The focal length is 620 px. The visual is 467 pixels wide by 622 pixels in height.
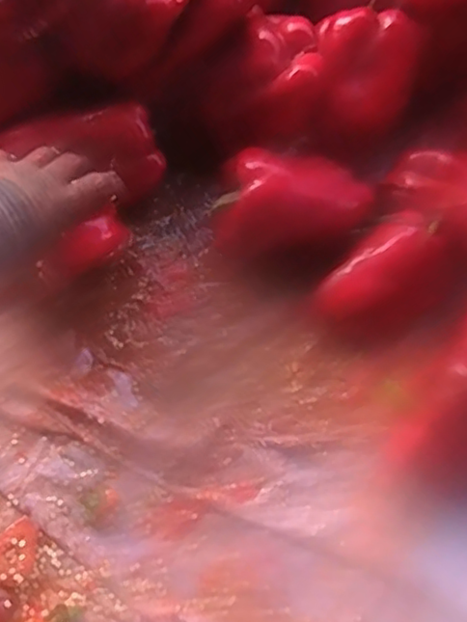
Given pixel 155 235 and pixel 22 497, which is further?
pixel 155 235

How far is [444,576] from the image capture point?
473 millimetres

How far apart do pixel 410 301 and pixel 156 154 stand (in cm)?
24.4

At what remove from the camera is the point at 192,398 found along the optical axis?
50.0 cm

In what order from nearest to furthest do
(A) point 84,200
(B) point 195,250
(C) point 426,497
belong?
1. (A) point 84,200
2. (C) point 426,497
3. (B) point 195,250

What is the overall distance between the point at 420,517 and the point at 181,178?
0.339 metres

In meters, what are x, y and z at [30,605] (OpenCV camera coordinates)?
(-0.148, 0.214, 0.440)

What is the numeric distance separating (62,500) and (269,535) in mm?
159

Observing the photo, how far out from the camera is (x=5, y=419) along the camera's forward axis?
47.8 centimetres

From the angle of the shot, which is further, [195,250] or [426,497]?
[195,250]

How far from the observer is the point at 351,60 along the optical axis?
1.673 ft

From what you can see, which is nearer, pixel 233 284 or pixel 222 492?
pixel 222 492

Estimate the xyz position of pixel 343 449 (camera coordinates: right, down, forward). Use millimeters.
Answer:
(85, 109, 495)

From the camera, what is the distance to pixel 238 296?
0.532m

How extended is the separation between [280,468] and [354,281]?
15.7 centimetres

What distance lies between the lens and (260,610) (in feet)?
1.488

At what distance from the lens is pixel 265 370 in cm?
51.0

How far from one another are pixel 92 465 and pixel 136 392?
2.64 inches

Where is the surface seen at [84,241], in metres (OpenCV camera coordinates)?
(-0.112, -0.052, 0.452)

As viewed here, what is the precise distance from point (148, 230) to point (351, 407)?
23.0 cm

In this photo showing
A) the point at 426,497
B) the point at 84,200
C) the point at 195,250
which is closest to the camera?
the point at 84,200

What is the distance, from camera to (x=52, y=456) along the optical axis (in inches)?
18.61

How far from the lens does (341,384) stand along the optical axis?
20.19 inches
